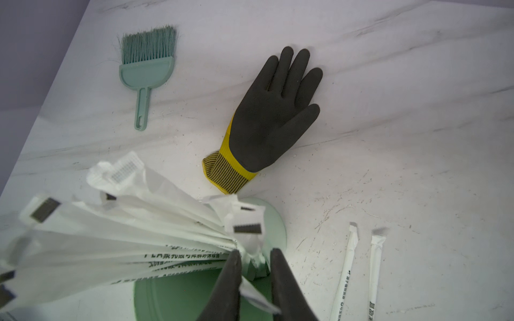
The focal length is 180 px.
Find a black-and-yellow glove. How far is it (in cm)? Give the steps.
Position in the image: (275, 111)
Edges: (239, 104), (296, 141)
Apparent size = √((296 - 239)² + (141 - 104)²) = 68 px
Physical size ≈ 10.4 cm
Distance = focal length · physical size / apparent size = 180 · 10.4 / 68 = 27.5 cm
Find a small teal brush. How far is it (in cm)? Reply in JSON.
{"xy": [147, 64], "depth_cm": 35.2}
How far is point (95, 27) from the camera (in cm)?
41.0
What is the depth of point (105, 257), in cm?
9.4
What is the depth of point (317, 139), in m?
0.272
